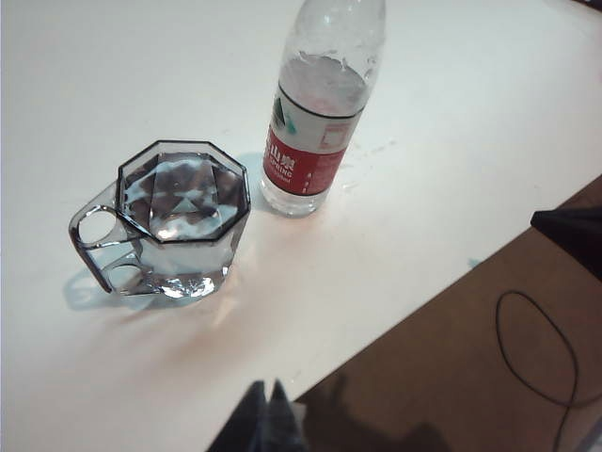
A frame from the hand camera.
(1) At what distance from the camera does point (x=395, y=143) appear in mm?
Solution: about 474 mm
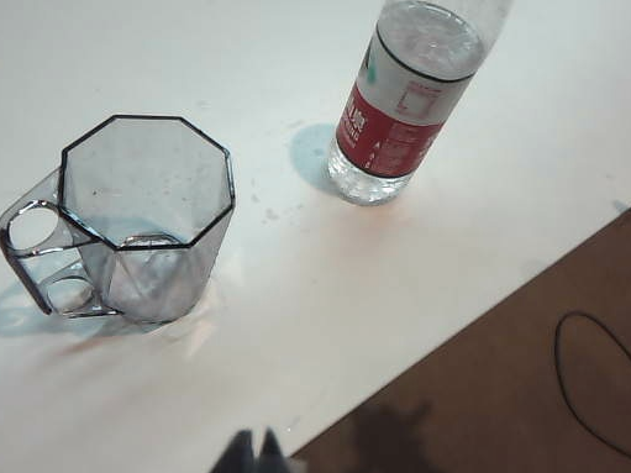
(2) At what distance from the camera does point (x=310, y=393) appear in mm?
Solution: about 328 mm
